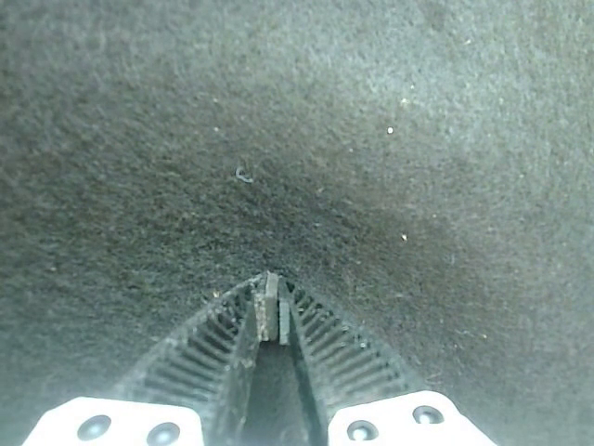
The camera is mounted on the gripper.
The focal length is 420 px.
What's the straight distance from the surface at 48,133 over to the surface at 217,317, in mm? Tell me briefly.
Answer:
Going straight from the surface at 48,133 to the surface at 217,317 covers 74 millimeters.
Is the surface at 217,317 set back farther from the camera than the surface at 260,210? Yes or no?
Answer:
no
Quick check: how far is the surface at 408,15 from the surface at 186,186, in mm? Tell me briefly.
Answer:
The estimated distance from the surface at 186,186 to the surface at 408,15 is 87 millimeters.
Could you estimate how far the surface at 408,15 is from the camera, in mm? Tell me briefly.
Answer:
Seen from the camera, the surface at 408,15 lies at a depth of 131 millimeters.
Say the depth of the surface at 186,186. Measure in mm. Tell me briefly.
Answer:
Looking through the camera, the surface at 186,186 is about 129 millimeters away.
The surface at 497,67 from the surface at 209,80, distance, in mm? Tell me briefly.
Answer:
The estimated distance from the surface at 209,80 to the surface at 497,67 is 92 millimeters.
